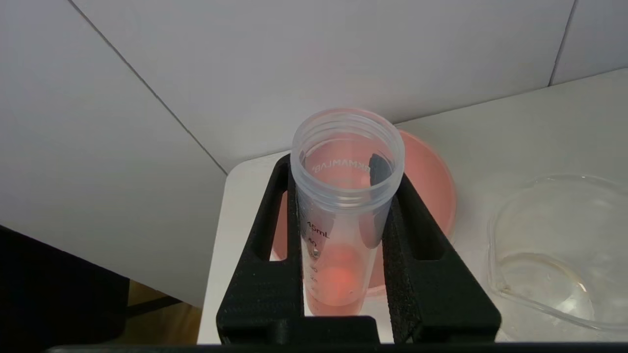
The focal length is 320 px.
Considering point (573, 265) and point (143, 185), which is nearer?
point (573, 265)

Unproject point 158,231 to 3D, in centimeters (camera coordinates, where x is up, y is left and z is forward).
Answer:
(-10.6, 28.0, 57.9)

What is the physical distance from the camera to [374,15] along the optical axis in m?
0.274

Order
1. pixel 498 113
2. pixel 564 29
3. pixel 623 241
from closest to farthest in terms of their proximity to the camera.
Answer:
1. pixel 623 241
2. pixel 564 29
3. pixel 498 113

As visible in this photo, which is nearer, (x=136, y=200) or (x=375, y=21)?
(x=375, y=21)

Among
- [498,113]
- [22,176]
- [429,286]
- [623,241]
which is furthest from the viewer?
[22,176]

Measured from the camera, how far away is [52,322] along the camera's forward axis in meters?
0.682

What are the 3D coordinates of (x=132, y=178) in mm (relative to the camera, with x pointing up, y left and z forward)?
(-7, 257, 453)

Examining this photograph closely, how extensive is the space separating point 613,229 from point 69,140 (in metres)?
0.557

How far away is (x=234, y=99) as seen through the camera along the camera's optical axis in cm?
34.6

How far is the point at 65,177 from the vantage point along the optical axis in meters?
0.444

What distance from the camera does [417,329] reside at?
0.066 metres

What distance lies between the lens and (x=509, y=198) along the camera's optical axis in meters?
0.282

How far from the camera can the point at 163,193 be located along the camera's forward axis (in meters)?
0.483

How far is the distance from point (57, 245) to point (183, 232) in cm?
25.7

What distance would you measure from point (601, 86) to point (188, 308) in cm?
122.1

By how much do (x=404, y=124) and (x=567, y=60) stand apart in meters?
0.166

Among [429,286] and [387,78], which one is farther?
[387,78]

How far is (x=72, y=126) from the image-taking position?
368mm

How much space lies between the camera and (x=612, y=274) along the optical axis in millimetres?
229

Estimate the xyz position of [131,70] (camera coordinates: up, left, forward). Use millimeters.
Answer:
(103, 179, 313)

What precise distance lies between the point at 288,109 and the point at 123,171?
10.16 inches

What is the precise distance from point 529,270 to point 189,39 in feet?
1.143
